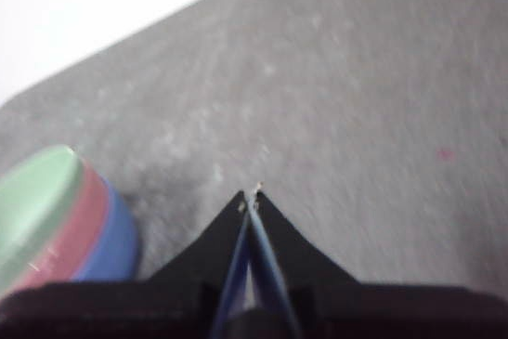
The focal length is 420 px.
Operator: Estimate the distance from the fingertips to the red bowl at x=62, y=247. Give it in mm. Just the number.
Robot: 215
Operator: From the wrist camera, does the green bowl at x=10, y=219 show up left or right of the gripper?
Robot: left
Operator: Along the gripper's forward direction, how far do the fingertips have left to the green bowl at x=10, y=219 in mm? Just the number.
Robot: 223
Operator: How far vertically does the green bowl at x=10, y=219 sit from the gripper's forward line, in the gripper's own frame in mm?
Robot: 159 down
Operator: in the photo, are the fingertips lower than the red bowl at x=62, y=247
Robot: no
